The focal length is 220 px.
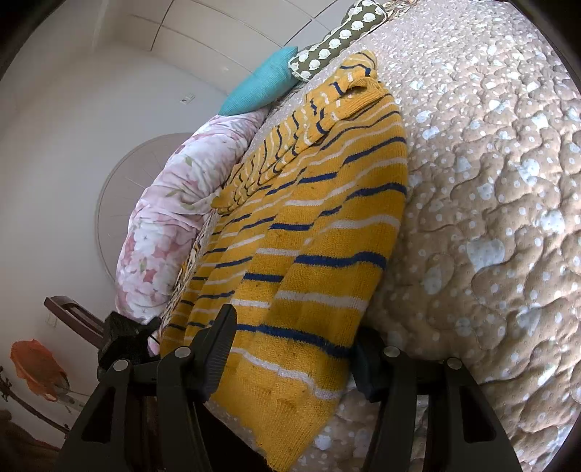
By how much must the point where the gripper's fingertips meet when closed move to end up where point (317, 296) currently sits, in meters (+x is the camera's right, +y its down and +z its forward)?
(0.015, -0.013, -0.017)

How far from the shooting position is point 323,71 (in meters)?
0.483

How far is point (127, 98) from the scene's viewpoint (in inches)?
51.06

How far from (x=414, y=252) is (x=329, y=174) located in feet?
0.331

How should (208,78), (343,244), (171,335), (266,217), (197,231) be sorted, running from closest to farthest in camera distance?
(343,244)
(266,217)
(171,335)
(197,231)
(208,78)

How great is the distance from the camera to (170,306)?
0.585 metres

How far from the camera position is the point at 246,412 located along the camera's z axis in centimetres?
11.9

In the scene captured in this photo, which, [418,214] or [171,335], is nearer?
[418,214]

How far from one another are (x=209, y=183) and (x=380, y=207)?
2.428 feet

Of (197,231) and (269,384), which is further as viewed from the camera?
(197,231)

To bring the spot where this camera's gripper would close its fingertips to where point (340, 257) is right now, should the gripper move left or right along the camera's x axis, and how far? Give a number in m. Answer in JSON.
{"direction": "right", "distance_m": 0.027}

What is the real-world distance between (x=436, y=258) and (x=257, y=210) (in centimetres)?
22.2

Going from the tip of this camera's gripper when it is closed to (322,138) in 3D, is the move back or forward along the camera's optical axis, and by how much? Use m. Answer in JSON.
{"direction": "forward", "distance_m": 0.091}

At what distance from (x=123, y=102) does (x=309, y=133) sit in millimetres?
2196

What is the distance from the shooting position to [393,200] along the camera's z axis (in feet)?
0.353

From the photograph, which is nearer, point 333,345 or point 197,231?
point 333,345

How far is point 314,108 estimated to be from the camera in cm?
25.9

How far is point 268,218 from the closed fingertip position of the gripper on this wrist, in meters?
0.130

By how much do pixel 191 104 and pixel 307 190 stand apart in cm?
231.3

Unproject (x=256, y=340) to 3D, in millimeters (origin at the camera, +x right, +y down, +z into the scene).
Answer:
(-18, 55, 127)

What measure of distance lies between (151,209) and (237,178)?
0.404 meters

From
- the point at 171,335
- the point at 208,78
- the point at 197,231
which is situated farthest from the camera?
the point at 208,78

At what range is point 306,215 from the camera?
171 mm

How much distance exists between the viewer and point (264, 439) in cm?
9.7

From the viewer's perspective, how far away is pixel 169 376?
0.060 m

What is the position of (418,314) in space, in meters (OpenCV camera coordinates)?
(0.060, 0.029, 0.085)

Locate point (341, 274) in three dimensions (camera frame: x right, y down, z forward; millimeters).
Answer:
(27, 12, 108)
